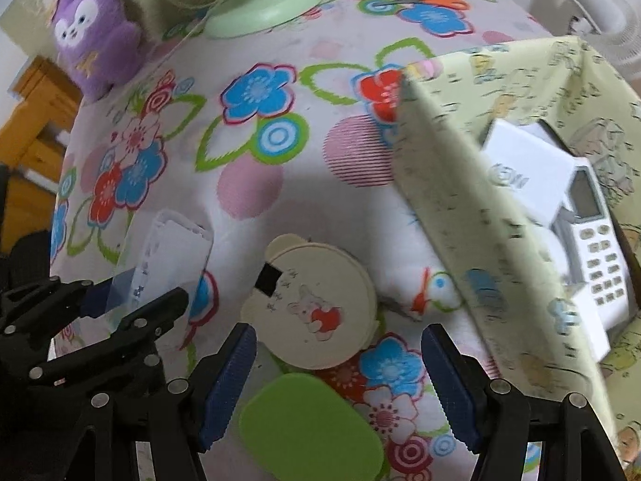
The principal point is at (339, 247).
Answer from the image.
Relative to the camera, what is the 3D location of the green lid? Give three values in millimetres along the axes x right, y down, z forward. (-17, 113, 149)
